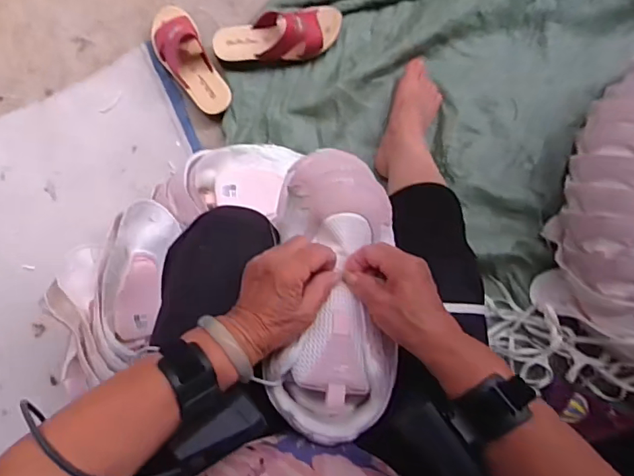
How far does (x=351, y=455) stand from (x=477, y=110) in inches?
26.21

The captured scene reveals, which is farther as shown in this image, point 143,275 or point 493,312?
point 493,312

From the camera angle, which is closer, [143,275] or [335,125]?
[143,275]

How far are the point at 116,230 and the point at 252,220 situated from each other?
0.749ft

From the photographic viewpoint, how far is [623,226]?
0.757 metres

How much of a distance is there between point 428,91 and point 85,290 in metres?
0.666

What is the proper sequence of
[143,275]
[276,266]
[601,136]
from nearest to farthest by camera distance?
[276,266], [143,275], [601,136]

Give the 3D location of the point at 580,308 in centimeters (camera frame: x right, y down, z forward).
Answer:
(38.9, 10.7, 83.8)

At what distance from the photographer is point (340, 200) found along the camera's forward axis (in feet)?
1.601

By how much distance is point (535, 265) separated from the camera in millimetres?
887

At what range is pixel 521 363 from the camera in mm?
863

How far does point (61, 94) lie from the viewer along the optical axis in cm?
88.6

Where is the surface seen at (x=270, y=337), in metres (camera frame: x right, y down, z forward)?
(-0.040, 0.083, 0.413)

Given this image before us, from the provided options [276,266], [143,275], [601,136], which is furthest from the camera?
[601,136]

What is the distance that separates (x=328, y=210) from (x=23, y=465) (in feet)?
1.073

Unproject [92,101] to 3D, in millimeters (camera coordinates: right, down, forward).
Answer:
(-423, -257, 885)

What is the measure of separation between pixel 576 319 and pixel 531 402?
19.59 inches

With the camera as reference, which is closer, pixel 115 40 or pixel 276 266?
pixel 276 266

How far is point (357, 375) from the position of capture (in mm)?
452

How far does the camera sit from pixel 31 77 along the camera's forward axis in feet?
2.913

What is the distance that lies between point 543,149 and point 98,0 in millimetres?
856

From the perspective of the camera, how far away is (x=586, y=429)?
2.791ft

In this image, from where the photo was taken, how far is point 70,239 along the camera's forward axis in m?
0.858
